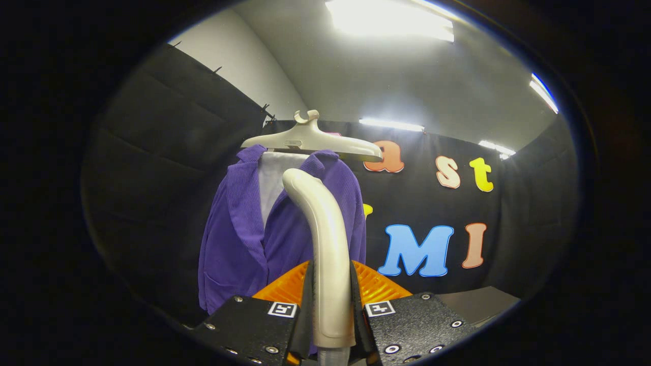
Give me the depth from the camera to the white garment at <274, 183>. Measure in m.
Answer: Close to 0.331 m.
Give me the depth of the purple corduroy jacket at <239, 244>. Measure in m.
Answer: Close to 0.273 m.
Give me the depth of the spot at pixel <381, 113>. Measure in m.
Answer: Close to 2.821 m.
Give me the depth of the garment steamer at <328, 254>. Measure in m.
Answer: Close to 0.119 m.
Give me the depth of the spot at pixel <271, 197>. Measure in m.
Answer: Close to 0.318 m.
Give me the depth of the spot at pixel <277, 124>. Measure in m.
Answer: Close to 1.202 m.
